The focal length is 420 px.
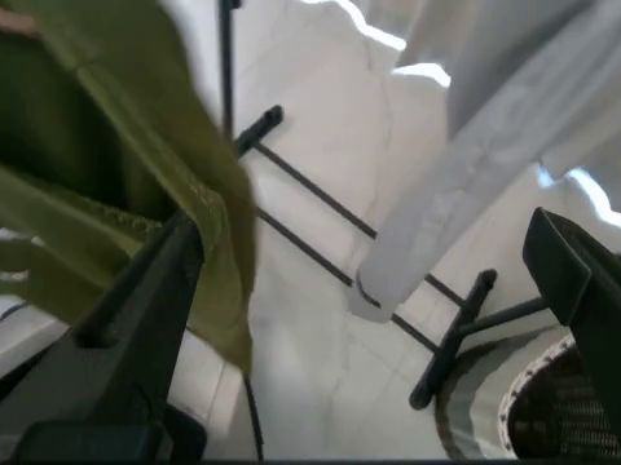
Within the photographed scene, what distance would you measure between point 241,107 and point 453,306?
78.3 centimetres

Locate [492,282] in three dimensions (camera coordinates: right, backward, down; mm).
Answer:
(480, -1068, 131)

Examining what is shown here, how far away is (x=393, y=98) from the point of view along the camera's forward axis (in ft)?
4.178

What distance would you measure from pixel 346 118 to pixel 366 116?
0.214ft

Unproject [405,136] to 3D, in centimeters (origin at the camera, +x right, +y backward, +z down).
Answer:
(28.5, -122.8, -28.7)

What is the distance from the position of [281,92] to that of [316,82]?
0.116 metres

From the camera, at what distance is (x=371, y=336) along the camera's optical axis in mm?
994

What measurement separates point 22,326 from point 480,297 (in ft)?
3.126

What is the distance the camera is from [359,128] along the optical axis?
3.978 ft

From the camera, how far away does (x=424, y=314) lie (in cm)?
103.4

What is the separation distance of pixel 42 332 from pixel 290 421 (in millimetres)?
509

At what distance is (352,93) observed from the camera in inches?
49.49

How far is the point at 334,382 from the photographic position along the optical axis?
0.943 metres

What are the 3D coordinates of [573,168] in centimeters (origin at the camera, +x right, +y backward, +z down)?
(80.8, -122.0, -19.7)

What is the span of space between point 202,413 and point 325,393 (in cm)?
36.2

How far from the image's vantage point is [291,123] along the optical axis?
1.182 m

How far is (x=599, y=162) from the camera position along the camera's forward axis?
123.9cm

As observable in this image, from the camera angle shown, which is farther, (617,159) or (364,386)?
(617,159)

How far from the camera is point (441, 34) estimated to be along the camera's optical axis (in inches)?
47.67

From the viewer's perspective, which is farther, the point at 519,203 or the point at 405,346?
the point at 519,203
